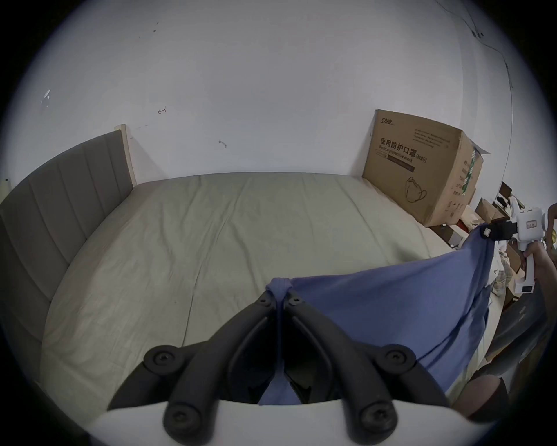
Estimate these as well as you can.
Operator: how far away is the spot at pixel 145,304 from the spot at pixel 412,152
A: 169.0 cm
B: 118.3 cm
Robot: B
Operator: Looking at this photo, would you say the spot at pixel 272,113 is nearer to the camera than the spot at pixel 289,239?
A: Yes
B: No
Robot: B
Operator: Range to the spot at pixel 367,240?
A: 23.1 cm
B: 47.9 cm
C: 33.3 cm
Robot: B
